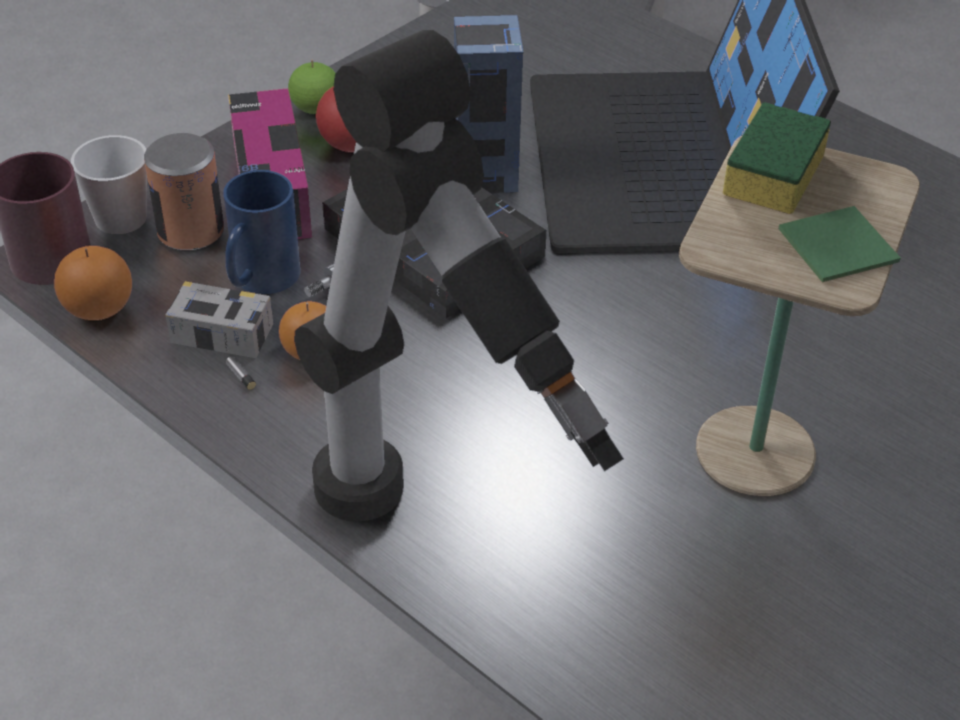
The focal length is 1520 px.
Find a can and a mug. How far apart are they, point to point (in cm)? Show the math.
Can: at (184, 191), depth ≈ 161.0 cm
Mug: at (261, 233), depth ≈ 156.3 cm
Offset across the image ≈ 10.1 cm
Depth offset = 161.0 - 156.3 = 4.7 cm
Distance = √(offset across the image² + depth offset²) = √(10.1² + 4.7²) = 11.1 cm
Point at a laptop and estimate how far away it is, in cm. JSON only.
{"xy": [667, 130], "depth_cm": 181.9}
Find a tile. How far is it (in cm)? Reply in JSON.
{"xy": [838, 243], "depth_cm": 122.8}
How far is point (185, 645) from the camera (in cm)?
232.7
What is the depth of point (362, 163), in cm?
104.4
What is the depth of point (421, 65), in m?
1.02
